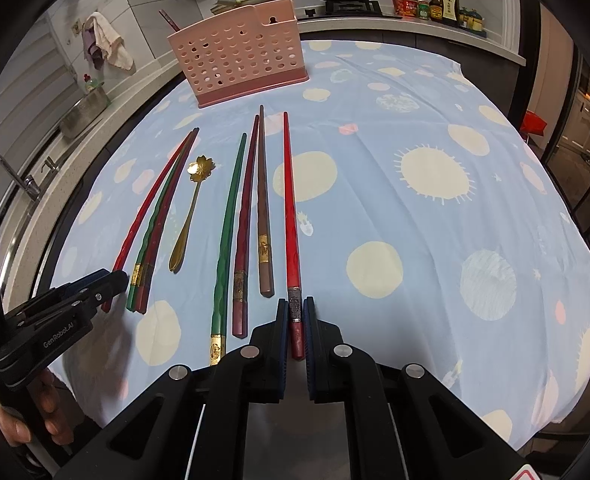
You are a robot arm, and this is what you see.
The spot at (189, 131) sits 27.1 cm from the camera.
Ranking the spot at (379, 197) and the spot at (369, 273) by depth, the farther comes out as the spot at (379, 197).
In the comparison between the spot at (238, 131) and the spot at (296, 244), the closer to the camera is the spot at (296, 244).
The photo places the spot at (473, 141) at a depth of 17.0 cm.
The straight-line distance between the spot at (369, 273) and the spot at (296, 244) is 4.8 cm.
